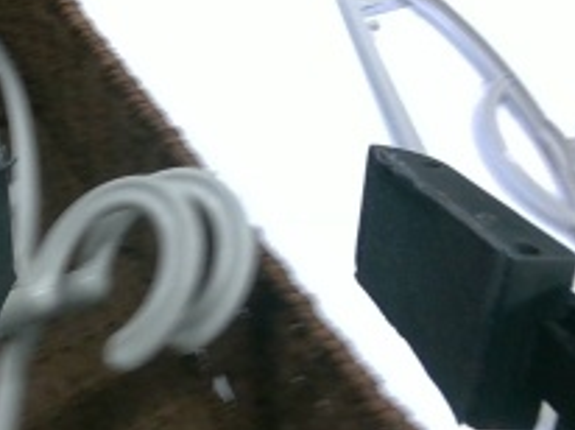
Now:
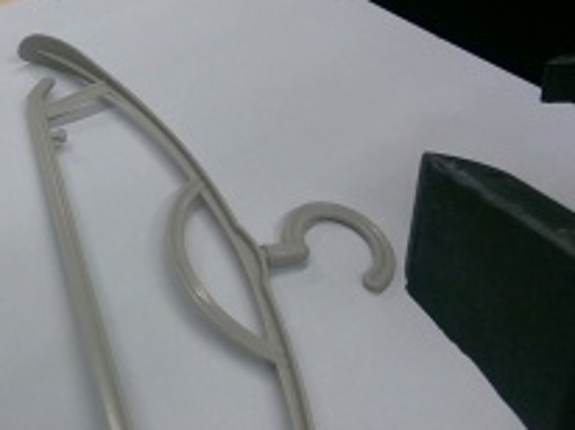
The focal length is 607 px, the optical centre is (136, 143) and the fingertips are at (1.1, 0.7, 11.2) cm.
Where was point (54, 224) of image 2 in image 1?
[380, 97]
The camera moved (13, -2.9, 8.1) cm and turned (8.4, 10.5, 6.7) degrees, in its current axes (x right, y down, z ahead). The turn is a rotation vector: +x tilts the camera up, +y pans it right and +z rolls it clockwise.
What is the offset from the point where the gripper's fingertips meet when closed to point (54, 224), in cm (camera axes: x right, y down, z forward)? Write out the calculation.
Match in image 1: (380, 97)
Lens distortion: small
Without the rotation = (380, 97) rotated by (-8.4, -10.5, -6.7) degrees = (256, 166)
Shift in x = 256 - 54 = 202 px
Pixels from centre = 256 - 136 = 120 px
Depth = (focal length * move right - pixels from centre * move ahead) / shift = (607 * 13 - 120 * 8.1) / 202 = (7891 - 972) / 202 = 6919 / 202 = 34.3 cm
Right of the camera = (x - centre x) * depth / focal length = (54 - 136) * 34.3 / 607 = -4.6 cm
Down from the camera = (y - centre y) * depth / focal length = (224 - 143) * 34.3 / 607 = 4.6 cm
Offset = (right, down, depth) - fingertips = (-4.6, 4.6, 34.3) - (1.1, 0.7, 11.2) = (-5.7, 3.9, 23.1) cm
Would the fingertips close on that exact spot? no
